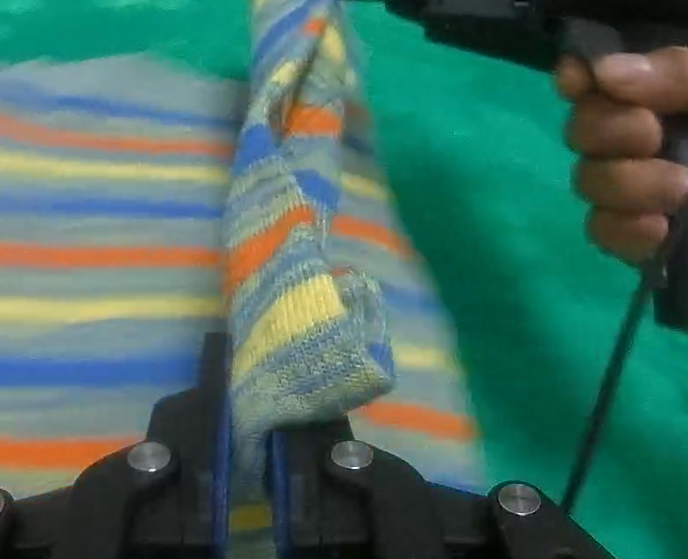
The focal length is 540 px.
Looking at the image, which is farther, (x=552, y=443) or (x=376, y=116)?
(x=376, y=116)

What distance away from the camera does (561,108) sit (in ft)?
1.79

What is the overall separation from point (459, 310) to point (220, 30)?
26.2cm

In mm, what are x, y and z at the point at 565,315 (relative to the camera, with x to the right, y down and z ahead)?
(147, 26, 334)

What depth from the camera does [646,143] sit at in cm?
17.9

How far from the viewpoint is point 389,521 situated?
0.07 metres

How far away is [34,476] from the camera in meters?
0.12

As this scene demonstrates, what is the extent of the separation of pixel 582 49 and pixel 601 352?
8.28 inches

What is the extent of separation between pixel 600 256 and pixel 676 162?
0.792 ft

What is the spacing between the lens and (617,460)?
28.2 centimetres

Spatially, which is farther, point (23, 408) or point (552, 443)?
point (552, 443)

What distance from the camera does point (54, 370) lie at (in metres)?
0.14

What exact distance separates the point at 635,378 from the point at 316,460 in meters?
0.33

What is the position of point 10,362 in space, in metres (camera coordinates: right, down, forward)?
(-0.096, 0.027, 0.135)

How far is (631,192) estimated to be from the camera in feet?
0.61

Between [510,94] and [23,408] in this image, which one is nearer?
[23,408]

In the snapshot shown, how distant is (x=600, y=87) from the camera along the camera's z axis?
18.1 cm
